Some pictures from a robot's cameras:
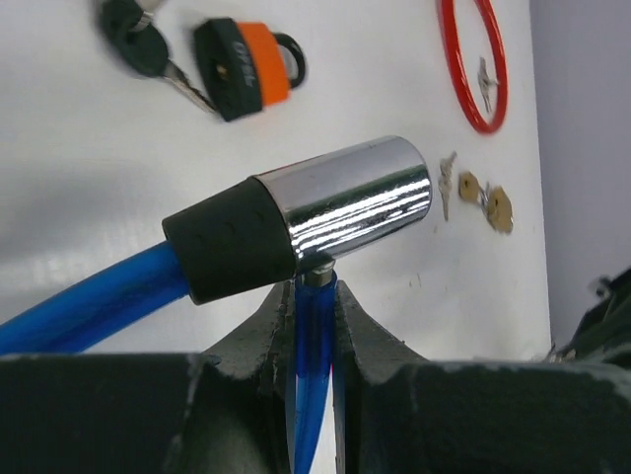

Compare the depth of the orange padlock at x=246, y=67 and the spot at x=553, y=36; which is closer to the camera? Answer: the orange padlock at x=246, y=67
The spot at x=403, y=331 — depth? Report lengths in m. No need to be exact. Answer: 0.33 meters
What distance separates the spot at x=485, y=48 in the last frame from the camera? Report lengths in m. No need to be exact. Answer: 0.50 meters
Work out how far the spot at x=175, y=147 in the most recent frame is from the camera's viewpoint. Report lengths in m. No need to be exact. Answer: 0.18 meters
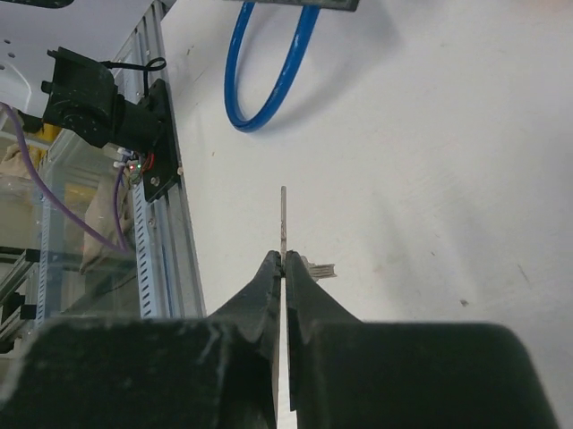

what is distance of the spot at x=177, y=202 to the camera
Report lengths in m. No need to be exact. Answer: 0.44 meters
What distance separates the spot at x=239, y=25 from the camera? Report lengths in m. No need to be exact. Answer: 0.40 meters
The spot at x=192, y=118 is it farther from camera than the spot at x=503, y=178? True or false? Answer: true
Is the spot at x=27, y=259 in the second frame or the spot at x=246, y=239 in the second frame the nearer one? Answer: the spot at x=246, y=239 in the second frame
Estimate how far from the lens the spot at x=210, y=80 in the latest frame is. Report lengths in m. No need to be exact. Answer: 0.45 meters
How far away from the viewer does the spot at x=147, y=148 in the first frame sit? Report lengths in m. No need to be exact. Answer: 0.17 meters
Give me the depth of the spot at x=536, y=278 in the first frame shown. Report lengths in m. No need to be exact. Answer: 0.65 meters
